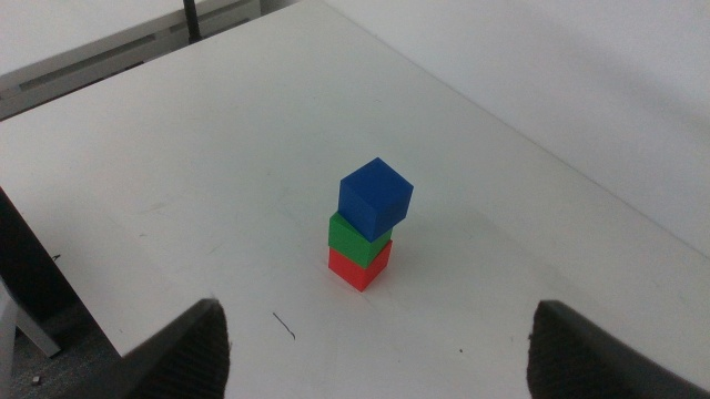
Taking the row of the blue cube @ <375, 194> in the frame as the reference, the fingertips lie below it.
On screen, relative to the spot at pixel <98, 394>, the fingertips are higher.
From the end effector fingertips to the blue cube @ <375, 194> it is 34.1 centimetres.
